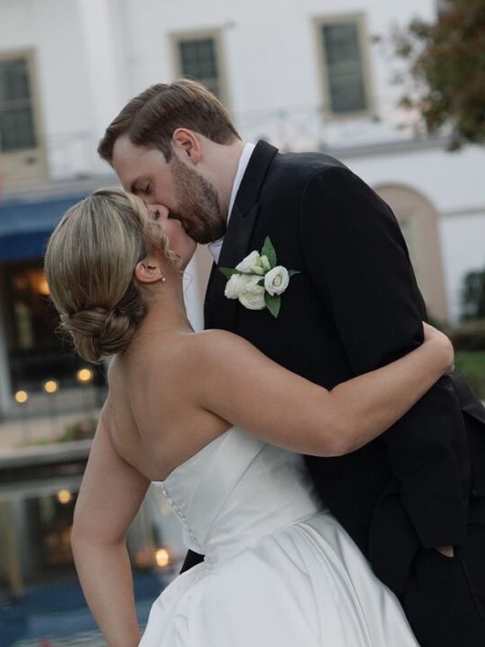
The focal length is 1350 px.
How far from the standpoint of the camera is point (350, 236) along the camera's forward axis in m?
2.36

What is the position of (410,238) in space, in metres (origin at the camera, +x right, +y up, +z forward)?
(3.09, 1.56, 24.92)

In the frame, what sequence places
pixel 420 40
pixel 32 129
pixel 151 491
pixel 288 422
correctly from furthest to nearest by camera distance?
pixel 32 129 > pixel 420 40 > pixel 151 491 > pixel 288 422

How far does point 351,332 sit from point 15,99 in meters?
22.9

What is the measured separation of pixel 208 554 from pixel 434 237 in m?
22.8

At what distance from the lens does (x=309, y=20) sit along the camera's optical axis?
2504 centimetres

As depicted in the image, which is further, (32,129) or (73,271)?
(32,129)

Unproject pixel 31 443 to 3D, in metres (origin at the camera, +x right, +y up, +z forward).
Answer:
(-2.39, -1.36, 15.22)

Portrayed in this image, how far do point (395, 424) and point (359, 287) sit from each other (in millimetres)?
260

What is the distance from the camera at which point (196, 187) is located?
2659 millimetres

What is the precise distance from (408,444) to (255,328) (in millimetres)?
350

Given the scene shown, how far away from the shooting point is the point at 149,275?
94.7 inches

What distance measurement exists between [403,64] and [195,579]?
77.4 ft

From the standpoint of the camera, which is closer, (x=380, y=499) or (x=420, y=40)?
(x=380, y=499)

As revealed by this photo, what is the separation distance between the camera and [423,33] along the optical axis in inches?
617

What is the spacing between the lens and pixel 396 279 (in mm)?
2341

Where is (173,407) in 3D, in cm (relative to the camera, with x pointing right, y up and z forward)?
(-12, -15, 236)

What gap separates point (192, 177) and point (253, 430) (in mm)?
588

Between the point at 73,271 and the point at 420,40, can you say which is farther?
the point at 420,40

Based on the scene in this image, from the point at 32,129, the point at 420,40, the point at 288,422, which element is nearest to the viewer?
the point at 288,422

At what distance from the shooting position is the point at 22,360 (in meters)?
24.2

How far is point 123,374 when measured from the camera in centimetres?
247

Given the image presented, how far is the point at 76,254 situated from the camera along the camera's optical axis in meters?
2.34
